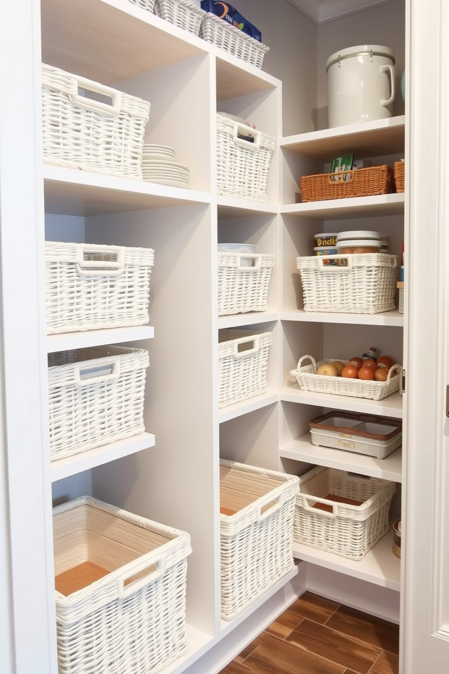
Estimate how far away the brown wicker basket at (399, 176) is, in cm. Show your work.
Opposite edges: (399, 160), (399, 192)
Real size ≈ 9.8 cm
Apparent size = 192 − 160 = 32 px
Focal length ≈ 570 px
Depth = focal length × real size ÷ apparent size = 570 × 9.8 ÷ 32 = 174.6 cm
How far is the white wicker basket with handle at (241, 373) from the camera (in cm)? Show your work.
Opposite edges: (234, 328), (234, 404)
Real size ≈ 25.0 cm
Apparent size = 404 − 328 = 76 px
Depth = focal length × real size ÷ apparent size = 570 × 25.0 ÷ 76 = 187.5 cm
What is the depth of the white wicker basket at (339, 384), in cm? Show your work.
Opposite edges: (290, 372), (400, 383)
Real size ≈ 37.8 cm
Apparent size = √((400 − 290)² + (383 − 372)²) = 111 px
Depth = focal length × real size ÷ apparent size = 570 × 37.8 ÷ 111 = 194.1 cm
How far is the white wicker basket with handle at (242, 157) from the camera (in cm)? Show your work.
Opposite edges: (233, 116), (233, 197)
Real size ≈ 25.3 cm
Apparent size = 197 − 116 = 81 px
Depth = focal length × real size ÷ apparent size = 570 × 25.3 ÷ 81 = 178.0 cm
